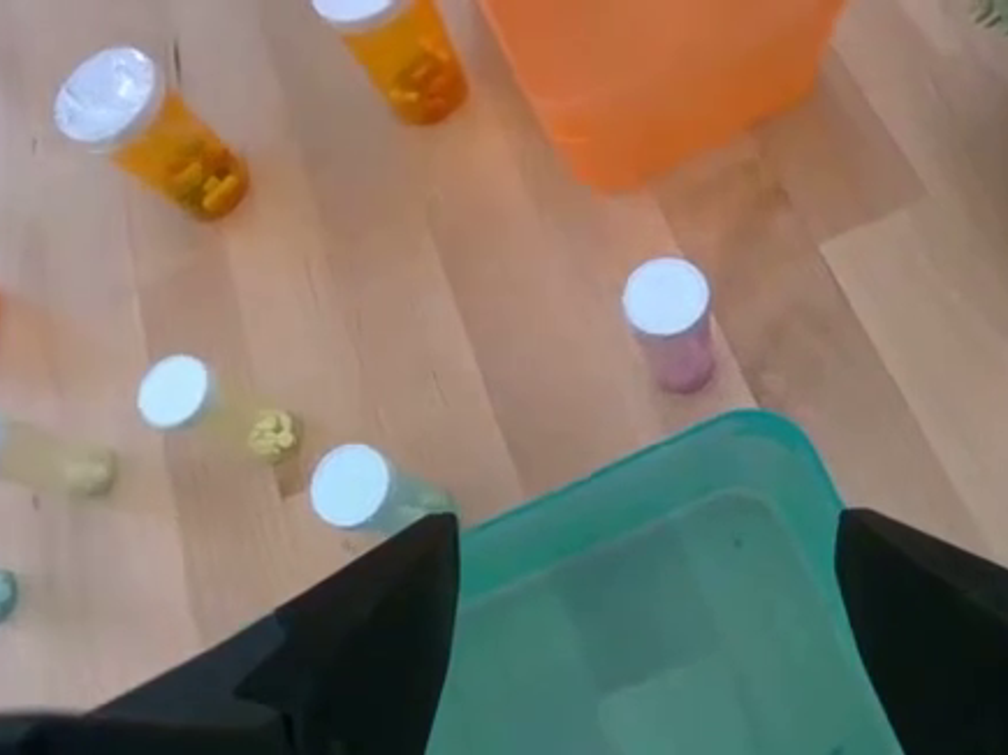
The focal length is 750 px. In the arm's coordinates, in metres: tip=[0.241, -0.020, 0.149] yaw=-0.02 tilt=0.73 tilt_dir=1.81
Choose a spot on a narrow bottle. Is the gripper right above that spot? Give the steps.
Narrow bottle: at (123, 116)
Where the gripper would land: (725, 624)
Offset right in the image ≈ -0.219 m
Offset up in the image ≈ 0.190 m
Image right, in the arm's axes = (cos(yaw), sin(yaw)) = (cos(-0.02), sin(-0.02)) = (1.000, -0.020)
Image up, in the arm's axes = (-sin(yaw), cos(yaw)) = (0.020, 1.000)
Move = offset right × image right + offset up × image up = -0.219 × (1.000, -0.020) + 0.190 × (0.020, 1.000) = (-0.215, 0.194) m
Target = tip + move = (0.241, -0.020) + (-0.215, 0.194) = (0.026, 0.174) m
Length of the move = √((-0.215)² + 0.194²) = 0.290 m
Lined up (within 0.02 m)? 0.290 ≥ 0.02, so no
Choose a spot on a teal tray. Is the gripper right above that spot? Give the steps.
Teal tray: at (661, 705)
Where the gripper would land: (725, 624)
Offset right in the image ≈ -0.022 m
Offset up in the image ≈ -0.026 m
Image right, in the arm's axes = (cos(yaw), sin(yaw)) = (cos(-0.02), sin(-0.02)) = (1.000, -0.020)
Image up, in the arm's axes = (-sin(yaw), cos(yaw)) = (0.020, 1.000)
Move = offset right × image right + offset up × image up = -0.022 × (1.000, -0.020) + (-0.026) × (0.020, 1.000) = (-0.023, -0.026) m
Target = tip + move = (0.241, -0.020) + (-0.023, -0.026) = (0.218, -0.046) m
Length of the move = √((-0.023)² + (-0.026)²) = 0.035 m
Lined up (within 0.02 m)? 0.035 ≥ 0.02, so no
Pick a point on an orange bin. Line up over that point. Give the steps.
Orange bin: at (649, 72)
Where the gripper would land: (725, 624)
Offset right in the image ≈ -0.012 m
Offset up in the image ≈ 0.177 m
Image right, in the arm's axes = (cos(yaw), sin(yaw)) = (cos(-0.02), sin(-0.02)) = (1.000, -0.020)
Image up, in the arm's axes = (-sin(yaw), cos(yaw)) = (0.020, 1.000)
Move = offset right × image right + offset up × image up = -0.012 × (1.000, -0.020) + 0.177 × (0.020, 1.000) = (-0.008, 0.177) m
Target = tip + move = (0.241, -0.020) + (-0.008, 0.177) = (0.233, 0.157) m
Length of the move = √((-0.008)² + 0.177²) = 0.177 m
Lined up before the move (within 0.02 m)? 0.177 ≥ 0.02, so no
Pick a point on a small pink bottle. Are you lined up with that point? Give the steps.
Small pink bottle: at (666, 297)
Where the gripper would land: (725, 624)
Offset right in the image ≈ -0.010 m
Offset up in the image ≈ 0.093 m
Image right, in the arm's axes = (cos(yaw), sin(yaw)) = (cos(-0.02), sin(-0.02)) = (1.000, -0.020)
Image up, in the arm's axes = (-sin(yaw), cos(yaw)) = (0.020, 1.000)
Move = offset right × image right + offset up × image up = -0.010 × (1.000, -0.020) + 0.093 × (0.020, 1.000) = (-0.008, 0.093) m
Target = tip + move = (0.241, -0.020) + (-0.008, 0.093) = (0.233, 0.073) m
Length of the move = √((-0.008)² + 0.093²) = 0.093 m
Lined up (within 0.02 m)? 0.093 ≥ 0.02, so no
